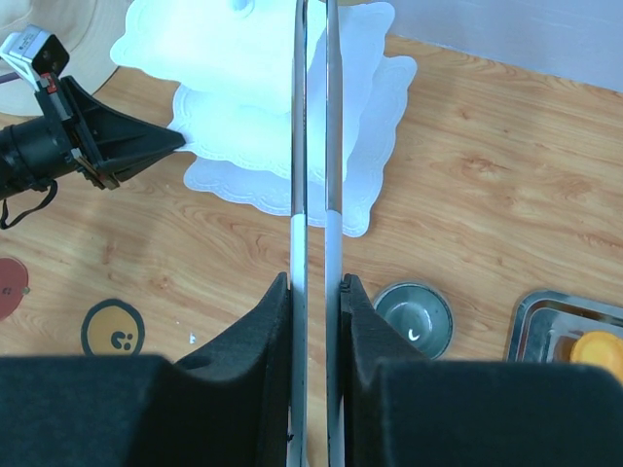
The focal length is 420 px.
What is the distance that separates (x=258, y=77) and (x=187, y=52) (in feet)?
0.182

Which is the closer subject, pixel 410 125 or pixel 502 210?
pixel 502 210

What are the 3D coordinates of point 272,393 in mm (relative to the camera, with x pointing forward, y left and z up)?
(74, 7, -28)

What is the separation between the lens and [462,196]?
50.9 cm

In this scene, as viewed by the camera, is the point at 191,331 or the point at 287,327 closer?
the point at 287,327

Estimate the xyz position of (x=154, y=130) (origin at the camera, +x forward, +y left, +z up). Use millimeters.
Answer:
(427, 156, 102)

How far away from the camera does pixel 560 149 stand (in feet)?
1.640

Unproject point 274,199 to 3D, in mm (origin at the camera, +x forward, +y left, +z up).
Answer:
(543, 46, 43)

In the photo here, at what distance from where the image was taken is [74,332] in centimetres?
55.7

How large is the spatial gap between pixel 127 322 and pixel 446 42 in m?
0.558

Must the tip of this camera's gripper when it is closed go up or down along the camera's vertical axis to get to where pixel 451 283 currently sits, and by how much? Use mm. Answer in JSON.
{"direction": "down", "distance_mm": 41}

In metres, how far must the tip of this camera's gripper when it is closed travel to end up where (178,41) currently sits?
0.238

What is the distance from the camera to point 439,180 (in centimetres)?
51.8

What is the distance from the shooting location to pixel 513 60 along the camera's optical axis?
0.530 metres

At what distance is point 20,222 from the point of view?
0.609 m

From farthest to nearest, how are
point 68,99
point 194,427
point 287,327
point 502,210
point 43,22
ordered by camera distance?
point 43,22, point 502,210, point 68,99, point 287,327, point 194,427

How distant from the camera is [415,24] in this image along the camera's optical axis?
1.787 ft

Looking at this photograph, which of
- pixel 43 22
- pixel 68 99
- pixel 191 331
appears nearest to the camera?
pixel 68 99

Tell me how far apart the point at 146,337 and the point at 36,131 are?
0.268 metres

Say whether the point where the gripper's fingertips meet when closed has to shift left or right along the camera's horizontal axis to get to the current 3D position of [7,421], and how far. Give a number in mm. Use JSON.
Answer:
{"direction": "left", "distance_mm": 27}

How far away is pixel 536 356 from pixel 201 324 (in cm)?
39.6

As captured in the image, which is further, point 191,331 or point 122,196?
point 122,196

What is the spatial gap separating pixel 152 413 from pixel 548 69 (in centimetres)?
62.5

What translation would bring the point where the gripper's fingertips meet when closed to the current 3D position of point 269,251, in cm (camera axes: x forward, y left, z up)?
(38.7, 5.6, -0.4)

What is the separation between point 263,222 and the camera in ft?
1.793

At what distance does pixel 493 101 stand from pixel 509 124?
3.8cm

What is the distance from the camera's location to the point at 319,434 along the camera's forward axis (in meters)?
0.452
